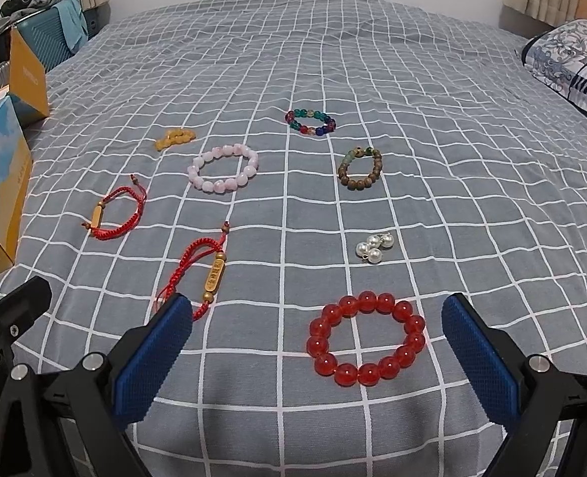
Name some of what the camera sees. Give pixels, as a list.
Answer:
- red bead bracelet [366,339]

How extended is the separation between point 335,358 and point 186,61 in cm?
72.4

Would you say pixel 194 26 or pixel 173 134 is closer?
pixel 173 134

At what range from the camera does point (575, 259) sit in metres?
0.22

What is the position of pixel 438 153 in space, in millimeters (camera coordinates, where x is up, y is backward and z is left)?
(103, -339, -178)

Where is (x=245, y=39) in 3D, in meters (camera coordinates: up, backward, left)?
(0.544, -0.722, 0.147)

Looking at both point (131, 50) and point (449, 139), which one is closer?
point (449, 139)

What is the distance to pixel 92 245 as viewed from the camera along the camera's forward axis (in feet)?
0.82

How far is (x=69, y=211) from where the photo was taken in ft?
0.89

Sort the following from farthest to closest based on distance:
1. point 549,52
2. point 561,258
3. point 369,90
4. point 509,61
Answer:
point 509,61 → point 549,52 → point 369,90 → point 561,258

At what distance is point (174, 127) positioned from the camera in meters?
0.38

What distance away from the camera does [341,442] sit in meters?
0.15

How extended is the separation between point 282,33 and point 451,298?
89.8 centimetres

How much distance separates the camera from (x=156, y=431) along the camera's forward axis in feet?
0.50

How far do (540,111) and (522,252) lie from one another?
0.49m

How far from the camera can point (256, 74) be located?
53.0 cm

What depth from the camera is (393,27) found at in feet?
2.49

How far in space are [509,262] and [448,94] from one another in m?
0.41
